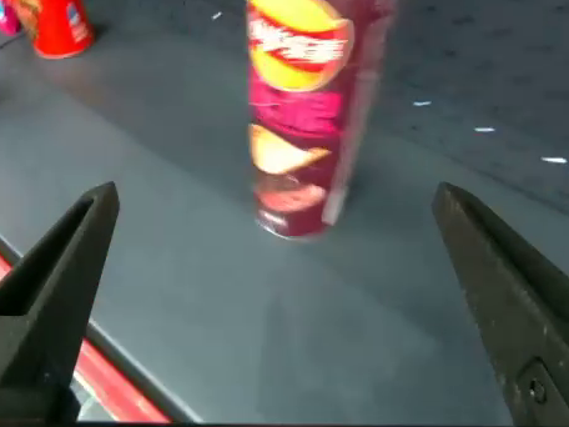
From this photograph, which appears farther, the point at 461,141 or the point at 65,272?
the point at 461,141

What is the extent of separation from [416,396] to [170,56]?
0.394 meters

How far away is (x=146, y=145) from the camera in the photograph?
0.358m

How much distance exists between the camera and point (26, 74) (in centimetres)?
40.6

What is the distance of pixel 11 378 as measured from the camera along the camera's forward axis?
0.063m

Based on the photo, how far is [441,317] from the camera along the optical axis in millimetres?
286

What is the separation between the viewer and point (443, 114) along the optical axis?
352 mm

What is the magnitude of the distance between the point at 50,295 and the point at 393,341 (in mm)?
237

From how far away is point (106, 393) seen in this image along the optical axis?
0.790 ft

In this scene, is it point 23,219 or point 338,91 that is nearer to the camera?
point 338,91

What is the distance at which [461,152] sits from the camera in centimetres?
36.4

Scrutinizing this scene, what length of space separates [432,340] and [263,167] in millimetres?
156

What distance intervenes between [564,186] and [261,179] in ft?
0.775

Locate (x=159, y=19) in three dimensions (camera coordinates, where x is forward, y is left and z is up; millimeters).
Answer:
(478, 150, 234)

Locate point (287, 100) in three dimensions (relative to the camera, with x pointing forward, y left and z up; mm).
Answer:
(202, -1, 55)

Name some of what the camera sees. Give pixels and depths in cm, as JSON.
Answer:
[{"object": "can", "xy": [273, 200], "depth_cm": 27.4}]

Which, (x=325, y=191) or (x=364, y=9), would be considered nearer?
(x=364, y=9)

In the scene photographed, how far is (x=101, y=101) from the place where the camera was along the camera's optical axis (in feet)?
1.273
